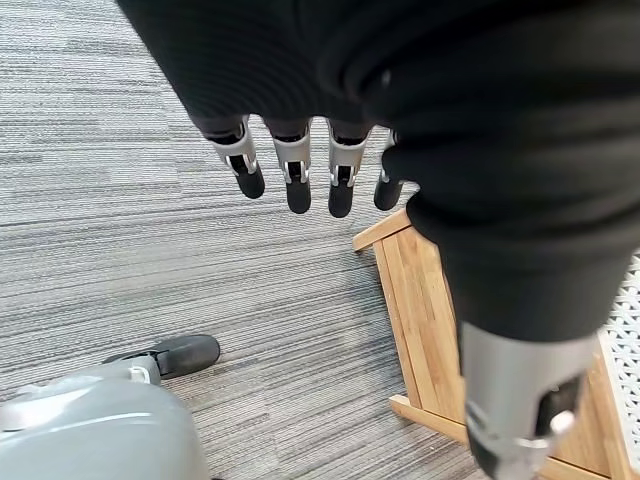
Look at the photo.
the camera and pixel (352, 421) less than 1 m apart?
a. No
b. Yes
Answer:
b
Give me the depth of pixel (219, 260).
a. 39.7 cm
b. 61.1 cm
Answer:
b
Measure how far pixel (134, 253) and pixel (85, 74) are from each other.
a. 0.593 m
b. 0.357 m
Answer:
b
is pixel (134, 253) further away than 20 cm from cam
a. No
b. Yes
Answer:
b
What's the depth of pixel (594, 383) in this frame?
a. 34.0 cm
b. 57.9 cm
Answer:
a
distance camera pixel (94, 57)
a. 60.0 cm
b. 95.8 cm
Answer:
a
